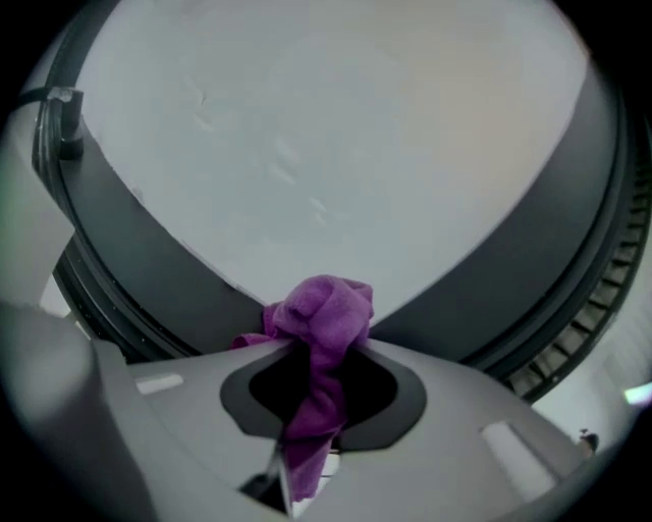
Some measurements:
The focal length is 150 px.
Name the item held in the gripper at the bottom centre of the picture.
a purple cloth
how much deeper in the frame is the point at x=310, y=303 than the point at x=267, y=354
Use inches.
I'd say 0.8 inches.
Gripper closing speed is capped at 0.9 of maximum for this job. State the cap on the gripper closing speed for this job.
The gripper closing speed is capped at 0.9 of maximum.
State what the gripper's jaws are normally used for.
grasping and holding things
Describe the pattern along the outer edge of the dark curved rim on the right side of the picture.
evenly spaced ridges or slots
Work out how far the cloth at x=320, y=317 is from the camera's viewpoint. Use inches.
The camera is 3.5 inches from the cloth at x=320, y=317.
